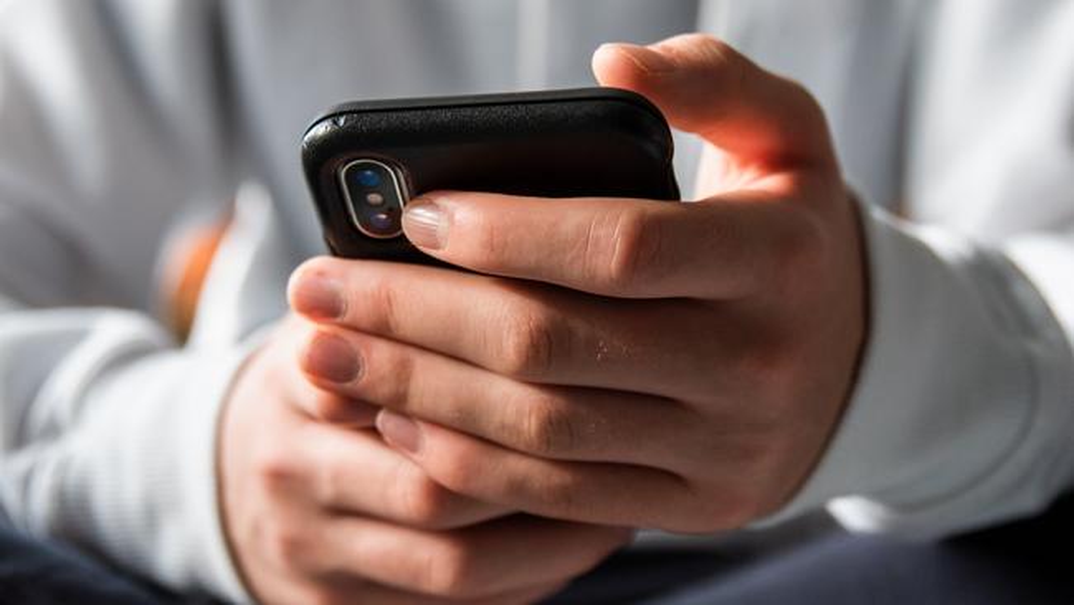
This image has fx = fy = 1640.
Query: What distance separates the black smartphone near (478, 157) from the camera? Answer in a sentence.
Result: The black smartphone near (478, 157) sits about 327 mm away.
Query: camera to the phone camera lens near (374, 197) distance pls
Tell me briefly.
Result: 344 mm, roughly.
Query: Which is closer to where the photo was taken from, the point at (945, 356) or the point at (567, 339)? Answer in a sentence.
Result: I'd say the point at (567, 339).
Query: How far does the black smartphone near (478, 157) sit from the phone camera lens near (374, 197)? Tell me briefly.
Result: Approximately 29 mm.
Query: ok so the point at (547, 209) and the point at (889, 338), which one is further away from the camera in this shot
Answer in a sentence.
Result: That's the point at (889, 338).
Query: Could you work out the distance between the point at (889, 338) and the point at (547, 209)? Answer in a sentence.
Result: I'd say 101 mm.
